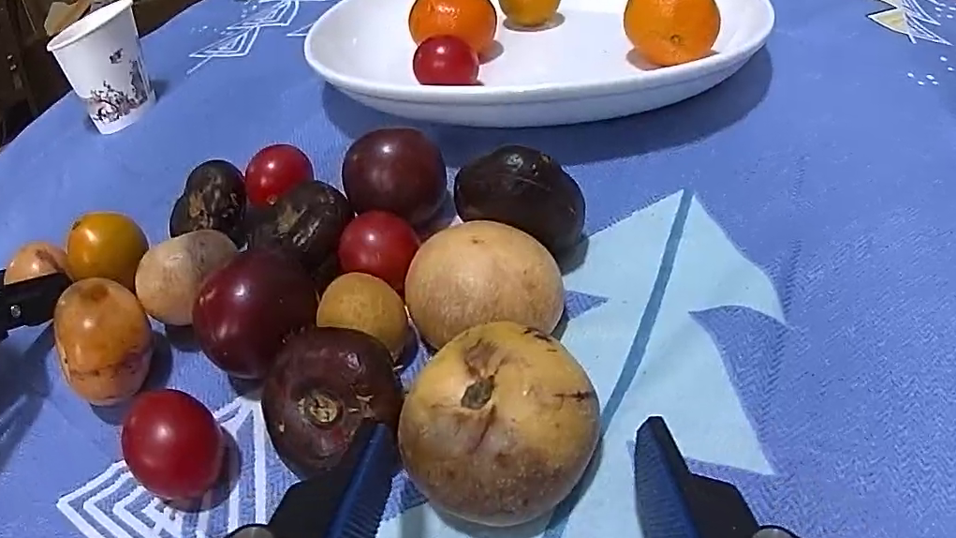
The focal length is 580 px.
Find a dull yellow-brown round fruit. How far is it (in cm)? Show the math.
Position in the image: (499, 425)
Edges: (427, 498), (570, 355)
Size in pixels = √((570 − 427)² + (498 − 355)²) = 202 px
Actual size ≈ 4.4 cm
Depth = focal length × actual size ÷ size in pixels = 580 × 4.4 ÷ 202 = 12.6 cm
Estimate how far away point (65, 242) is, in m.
0.246
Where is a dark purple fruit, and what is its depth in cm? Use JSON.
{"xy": [332, 380], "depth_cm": 13.7}
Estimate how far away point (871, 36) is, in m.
0.309
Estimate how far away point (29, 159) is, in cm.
32.8
